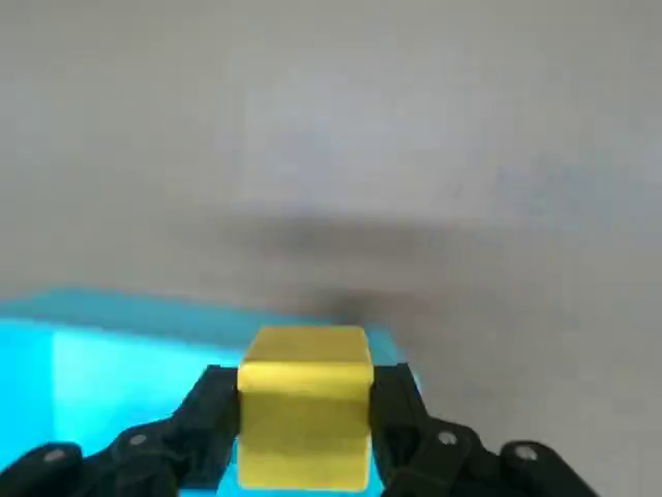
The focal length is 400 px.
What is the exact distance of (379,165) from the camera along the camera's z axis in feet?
1.059

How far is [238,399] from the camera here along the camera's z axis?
126 mm

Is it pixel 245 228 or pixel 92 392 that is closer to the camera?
pixel 245 228

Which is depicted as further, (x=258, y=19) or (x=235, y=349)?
(x=258, y=19)

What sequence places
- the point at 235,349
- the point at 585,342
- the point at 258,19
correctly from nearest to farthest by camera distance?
the point at 235,349, the point at 258,19, the point at 585,342

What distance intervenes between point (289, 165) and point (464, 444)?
26.6 cm

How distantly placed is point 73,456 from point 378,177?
0.275m

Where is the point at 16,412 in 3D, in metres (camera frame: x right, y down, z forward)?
(-0.267, 0.134, 0.334)

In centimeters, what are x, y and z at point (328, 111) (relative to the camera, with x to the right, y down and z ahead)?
(-0.5, -11.2, 31.6)

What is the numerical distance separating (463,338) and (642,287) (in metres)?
0.155

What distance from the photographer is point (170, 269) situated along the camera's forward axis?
345 millimetres

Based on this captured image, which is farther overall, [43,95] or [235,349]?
[43,95]

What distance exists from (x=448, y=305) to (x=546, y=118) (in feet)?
0.554

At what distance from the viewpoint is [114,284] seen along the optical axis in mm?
349

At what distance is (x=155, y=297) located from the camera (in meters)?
0.346

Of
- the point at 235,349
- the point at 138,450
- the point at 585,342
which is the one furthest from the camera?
the point at 585,342

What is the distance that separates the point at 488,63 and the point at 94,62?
30.9cm

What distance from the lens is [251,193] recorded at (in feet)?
1.084

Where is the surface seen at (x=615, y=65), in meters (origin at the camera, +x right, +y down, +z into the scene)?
(0.215, -0.143, 0.303)

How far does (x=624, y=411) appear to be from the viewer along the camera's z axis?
357 mm

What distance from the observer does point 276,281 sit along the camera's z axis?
1.128 ft

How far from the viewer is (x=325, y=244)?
0.336m

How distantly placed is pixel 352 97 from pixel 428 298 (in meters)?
0.177
